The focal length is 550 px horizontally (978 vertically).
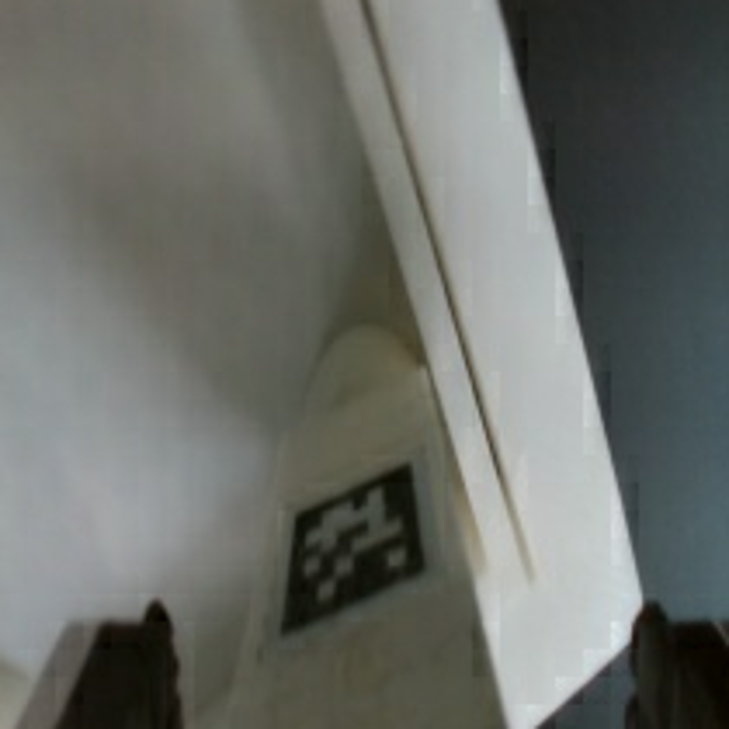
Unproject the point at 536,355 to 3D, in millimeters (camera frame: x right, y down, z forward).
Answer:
(36, -1, 114)

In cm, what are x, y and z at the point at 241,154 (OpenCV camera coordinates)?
(-3.0, -2.8, 13.2)

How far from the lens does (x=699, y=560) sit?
15.7cm

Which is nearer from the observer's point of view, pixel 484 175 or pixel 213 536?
pixel 484 175

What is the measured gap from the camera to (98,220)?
0.134 metres

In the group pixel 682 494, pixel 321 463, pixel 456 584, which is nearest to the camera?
pixel 456 584

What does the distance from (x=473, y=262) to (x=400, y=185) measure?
0.056 feet

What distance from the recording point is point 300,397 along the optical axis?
0.468 ft

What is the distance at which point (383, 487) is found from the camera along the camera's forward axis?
0.298 ft

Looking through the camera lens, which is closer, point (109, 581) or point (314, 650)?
point (314, 650)

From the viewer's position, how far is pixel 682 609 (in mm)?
159

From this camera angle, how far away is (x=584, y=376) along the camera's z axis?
11.5cm

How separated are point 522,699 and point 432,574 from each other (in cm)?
6.5

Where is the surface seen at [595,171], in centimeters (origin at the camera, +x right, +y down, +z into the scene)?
(5.8, -2.7, 13.8)

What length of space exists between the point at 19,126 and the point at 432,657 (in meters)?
0.121

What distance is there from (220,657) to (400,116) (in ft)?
0.327

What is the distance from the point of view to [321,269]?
0.137m

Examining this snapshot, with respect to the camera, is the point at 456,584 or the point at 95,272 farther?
the point at 95,272

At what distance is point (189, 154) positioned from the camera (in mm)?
132

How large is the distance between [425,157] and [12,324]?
0.105 m

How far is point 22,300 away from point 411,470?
10.4 cm

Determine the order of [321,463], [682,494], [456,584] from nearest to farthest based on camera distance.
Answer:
1. [456,584]
2. [321,463]
3. [682,494]

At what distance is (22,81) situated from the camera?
0.419 feet
